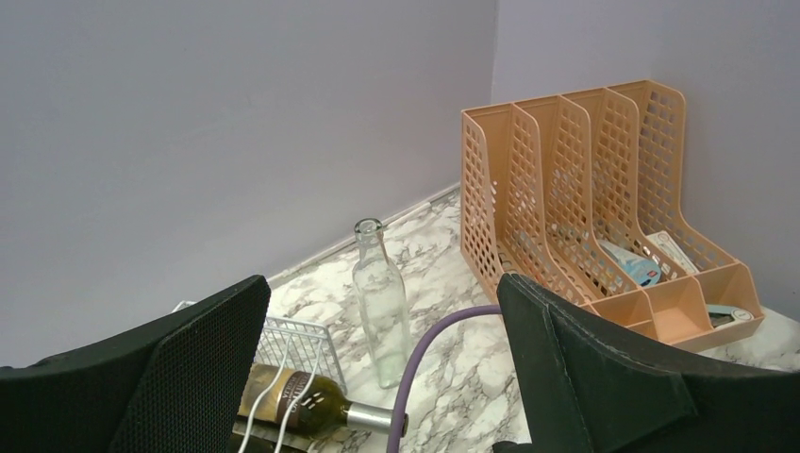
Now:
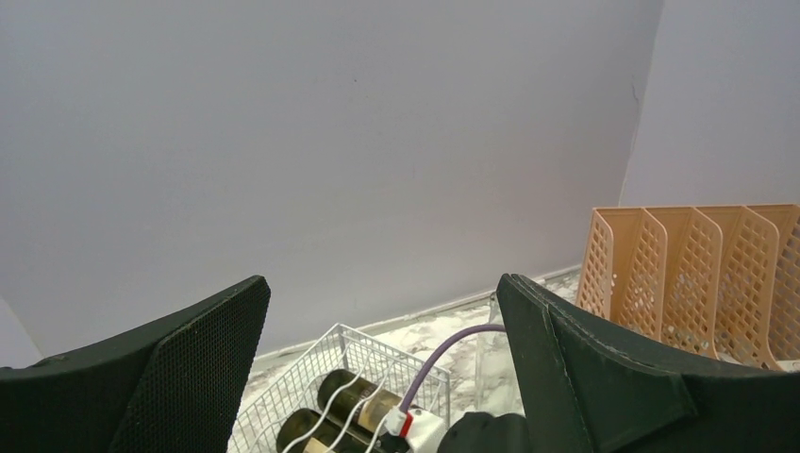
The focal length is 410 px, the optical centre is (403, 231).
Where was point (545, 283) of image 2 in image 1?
[433, 207]
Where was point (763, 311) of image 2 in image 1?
[631, 192]
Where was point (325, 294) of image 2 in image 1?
[173, 268]
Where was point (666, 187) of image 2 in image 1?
[532, 83]
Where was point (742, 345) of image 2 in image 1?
[616, 228]
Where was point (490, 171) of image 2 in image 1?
[345, 87]
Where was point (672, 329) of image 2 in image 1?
[555, 227]
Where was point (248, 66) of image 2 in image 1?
out of view
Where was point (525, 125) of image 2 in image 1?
[374, 25]
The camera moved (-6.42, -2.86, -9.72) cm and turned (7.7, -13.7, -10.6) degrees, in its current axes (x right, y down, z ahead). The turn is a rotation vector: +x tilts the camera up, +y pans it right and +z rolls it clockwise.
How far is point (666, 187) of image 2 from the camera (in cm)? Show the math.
Match in image 1: (532, 83)
Lens distortion: small
Without the rotation = (532, 83) rotated by (-7.7, 13.7, 10.6) degrees = (666, 166)
Parallax in y = 166 - 187 = -21 px
Pixels from centre = 166 - 231 = -65 px
Depth = (focal length · move down - pixels from centre · move ahead) / parallax = (410 · (-2.86) - (-65) · (-9.72)) / (-21) = (-1172.6 - 631.8) / (-21) = -1804.4 / (-21) = 85.9 cm
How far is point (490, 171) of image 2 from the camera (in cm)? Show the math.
Match in image 1: (345, 87)
Lens distortion: small
Without the rotation = (345, 87) rotated by (-7.7, 13.7, 10.6) degrees = (465, 147)
Parallax in x = 465 - 490 = -25 px
Pixels from centre = 465 - 403 = 62 px
Depth = (focal length · move right - pixels from centre · move ahead) / parallax = (410 · (-6.42) - 62 · (-9.72)) / (-25) = (-2632.2 - (-602.64)) / (-25) = -2029.56 / (-25) = 81.2 cm
